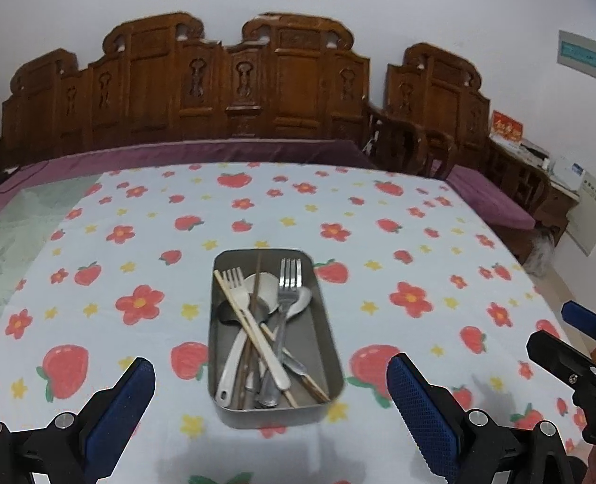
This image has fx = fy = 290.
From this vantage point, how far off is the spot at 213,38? 43.0 inches
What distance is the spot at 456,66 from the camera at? 48.1 inches
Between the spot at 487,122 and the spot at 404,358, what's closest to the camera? the spot at 404,358
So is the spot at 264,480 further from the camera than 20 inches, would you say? no
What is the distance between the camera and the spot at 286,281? 13.9 inches
